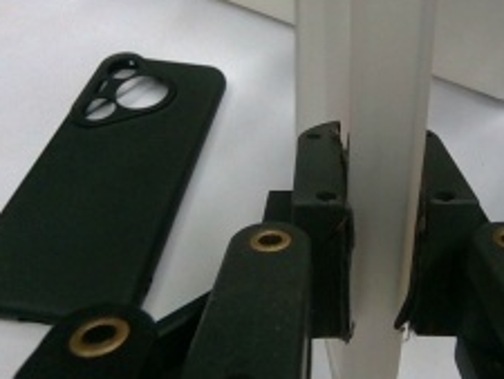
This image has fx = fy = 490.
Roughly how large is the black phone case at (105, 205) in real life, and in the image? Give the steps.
Actual span ≈ 16.1 cm
Opposite edges: (28, 319), (201, 65)
Span in the image = √((201 - 28)² + (319 - 65)²) = 307 px
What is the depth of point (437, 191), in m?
0.083
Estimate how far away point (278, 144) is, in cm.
26.8
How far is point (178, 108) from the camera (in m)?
0.269
